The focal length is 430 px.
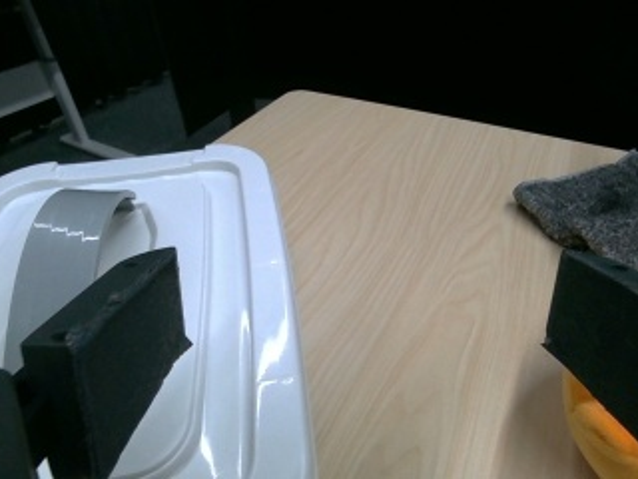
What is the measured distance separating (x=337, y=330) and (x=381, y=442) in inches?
3.51

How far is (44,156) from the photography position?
76.98 inches

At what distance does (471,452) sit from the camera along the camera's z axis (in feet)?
0.843

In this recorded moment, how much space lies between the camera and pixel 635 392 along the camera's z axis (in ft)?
0.245

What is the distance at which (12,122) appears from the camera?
2063 millimetres

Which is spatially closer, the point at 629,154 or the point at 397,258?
the point at 397,258

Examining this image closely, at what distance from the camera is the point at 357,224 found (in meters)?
0.425

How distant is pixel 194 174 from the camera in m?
0.263

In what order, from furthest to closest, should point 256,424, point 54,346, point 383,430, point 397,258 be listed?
point 397,258
point 383,430
point 256,424
point 54,346

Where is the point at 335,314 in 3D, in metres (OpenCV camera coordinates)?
(0.014, 0.059, 0.341)

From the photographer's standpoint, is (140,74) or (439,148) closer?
(439,148)

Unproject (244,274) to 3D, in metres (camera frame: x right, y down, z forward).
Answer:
(-0.034, 0.016, 0.196)

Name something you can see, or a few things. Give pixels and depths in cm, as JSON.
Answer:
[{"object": "lid", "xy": [224, 248], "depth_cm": 21.2}, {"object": "grey handle", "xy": [62, 248], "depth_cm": 15.6}]

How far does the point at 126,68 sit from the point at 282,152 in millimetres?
2340

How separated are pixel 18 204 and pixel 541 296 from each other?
372 millimetres

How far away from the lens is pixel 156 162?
26.7cm

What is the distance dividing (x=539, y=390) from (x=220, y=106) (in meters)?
1.631

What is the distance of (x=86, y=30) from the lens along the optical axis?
219.6 cm
